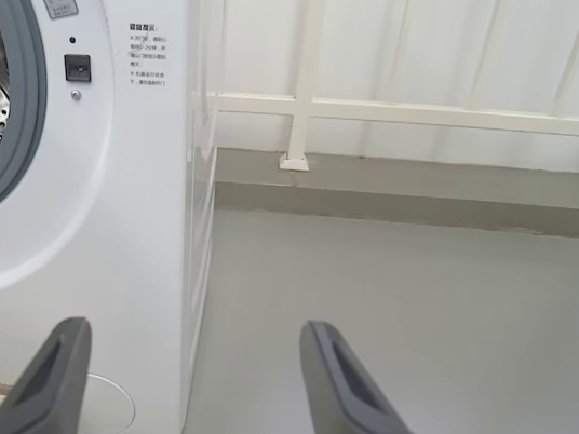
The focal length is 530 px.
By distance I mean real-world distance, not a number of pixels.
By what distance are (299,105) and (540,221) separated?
65.2cm

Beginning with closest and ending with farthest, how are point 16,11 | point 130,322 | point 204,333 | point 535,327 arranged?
point 16,11
point 130,322
point 204,333
point 535,327

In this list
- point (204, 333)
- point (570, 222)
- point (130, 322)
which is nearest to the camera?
point (130, 322)

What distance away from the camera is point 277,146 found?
5.050ft

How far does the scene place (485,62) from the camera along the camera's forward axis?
1447 mm

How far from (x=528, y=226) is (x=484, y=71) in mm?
394

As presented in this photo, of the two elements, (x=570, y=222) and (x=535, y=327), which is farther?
(x=570, y=222)

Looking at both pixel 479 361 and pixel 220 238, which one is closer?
pixel 479 361

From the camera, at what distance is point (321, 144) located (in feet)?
5.085

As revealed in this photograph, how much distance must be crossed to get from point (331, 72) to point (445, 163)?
411 millimetres

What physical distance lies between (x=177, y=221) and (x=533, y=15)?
1.257 metres

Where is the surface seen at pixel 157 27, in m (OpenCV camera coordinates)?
(-0.104, -0.148, 0.420)

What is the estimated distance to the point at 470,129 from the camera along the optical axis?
1563 millimetres

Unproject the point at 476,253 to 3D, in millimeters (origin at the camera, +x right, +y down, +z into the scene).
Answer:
(416, 88, 1300)

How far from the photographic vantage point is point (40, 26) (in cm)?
43.0

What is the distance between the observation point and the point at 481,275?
1.197 meters

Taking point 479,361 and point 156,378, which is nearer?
point 156,378

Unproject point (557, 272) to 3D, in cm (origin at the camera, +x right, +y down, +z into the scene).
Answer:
(57.1, 12.7, 125.9)

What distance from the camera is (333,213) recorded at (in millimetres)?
1384

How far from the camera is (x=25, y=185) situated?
483mm

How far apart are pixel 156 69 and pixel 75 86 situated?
80mm

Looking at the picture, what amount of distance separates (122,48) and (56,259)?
21.5 cm

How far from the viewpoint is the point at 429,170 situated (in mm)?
1542
